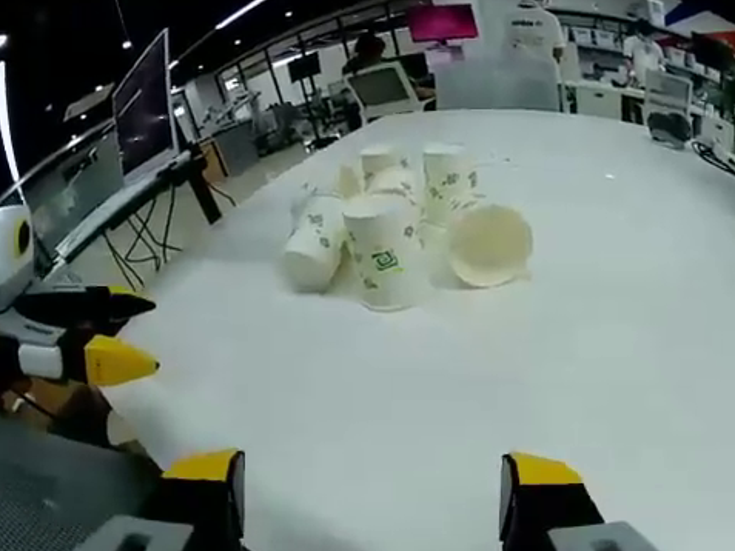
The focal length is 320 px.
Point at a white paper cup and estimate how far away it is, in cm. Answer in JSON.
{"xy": [312, 257], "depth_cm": 28.2}
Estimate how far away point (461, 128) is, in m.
0.719
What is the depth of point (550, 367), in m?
0.189
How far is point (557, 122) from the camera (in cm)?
68.7
